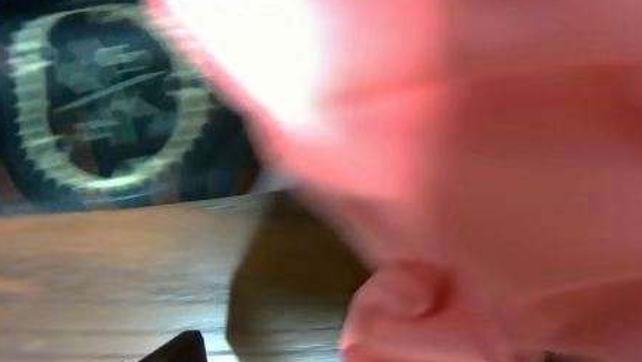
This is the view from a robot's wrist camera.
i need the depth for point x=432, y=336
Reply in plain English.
The distance from the camera to point x=432, y=336 is 0.100 metres.

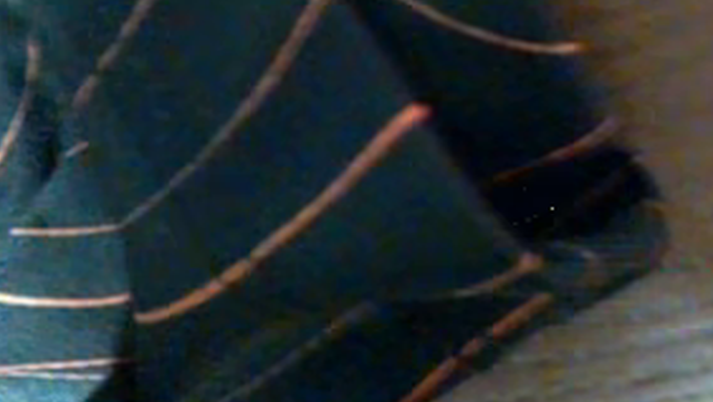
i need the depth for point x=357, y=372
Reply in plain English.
The distance from the camera to point x=357, y=372 is 0.085 metres.

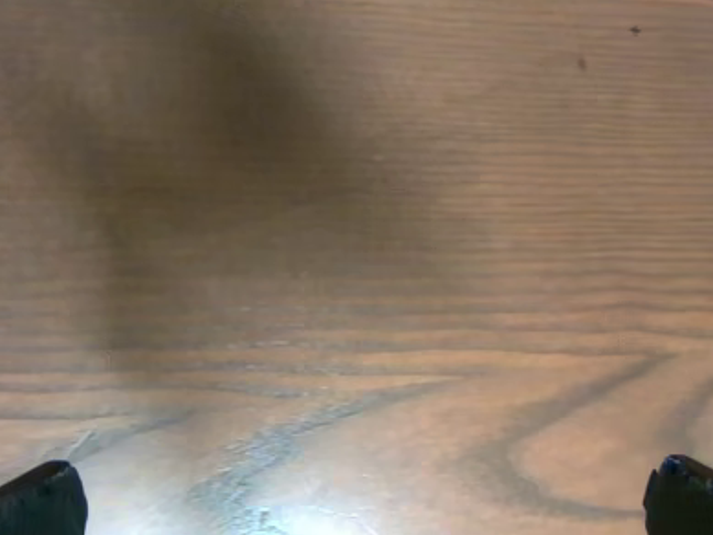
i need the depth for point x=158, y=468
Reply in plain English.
The distance from the camera to point x=158, y=468 is 0.225 metres.

